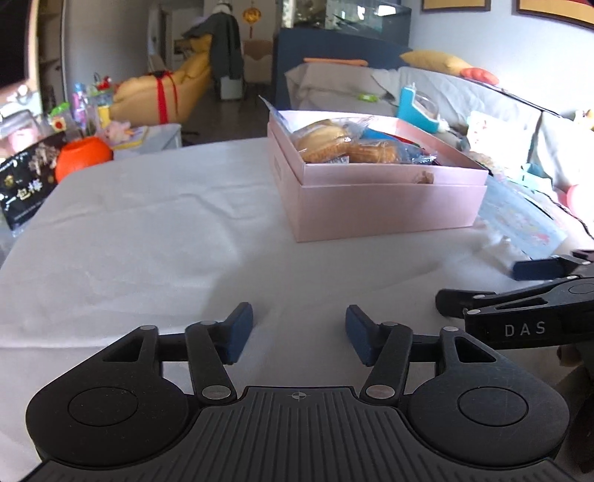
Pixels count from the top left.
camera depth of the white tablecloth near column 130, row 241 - 21.2 cm
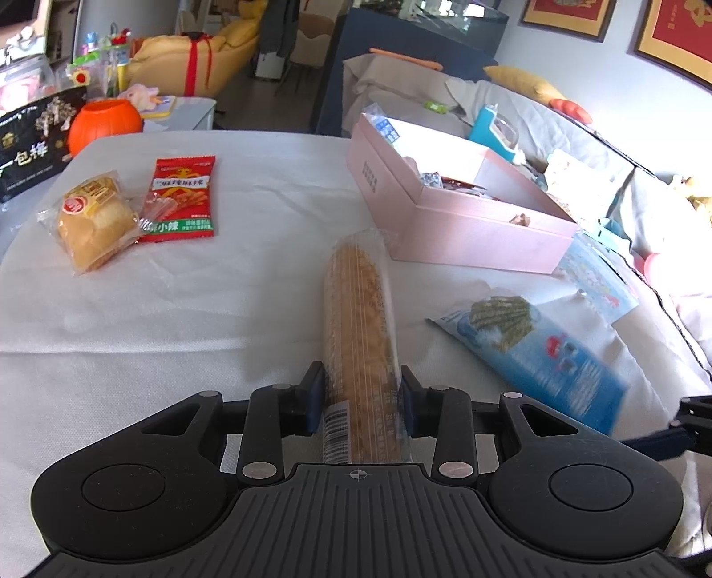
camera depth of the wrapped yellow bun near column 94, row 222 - 15.9 cm
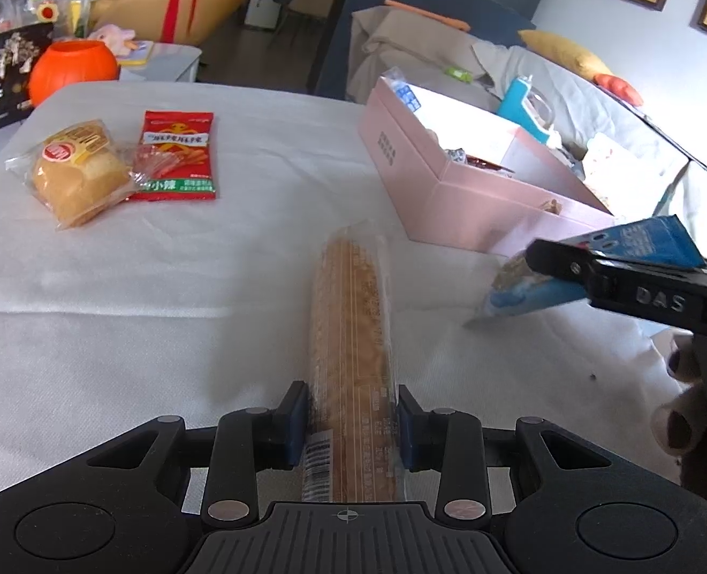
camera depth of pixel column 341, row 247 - 18.9 cm
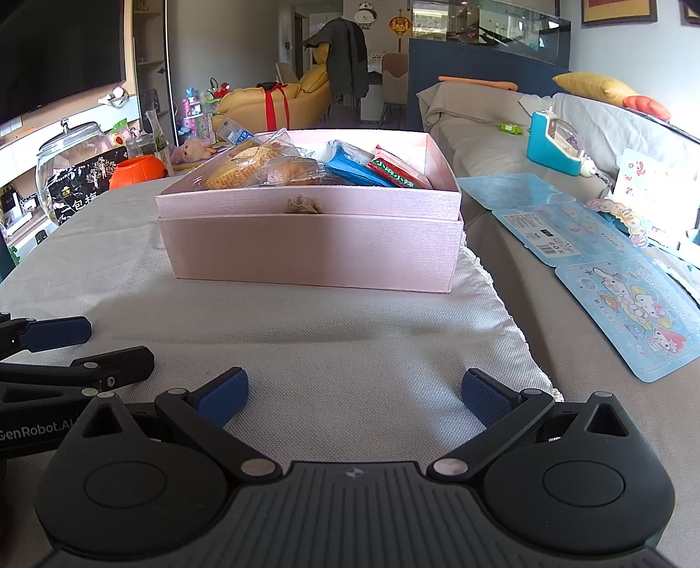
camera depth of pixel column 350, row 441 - 12.7 cm
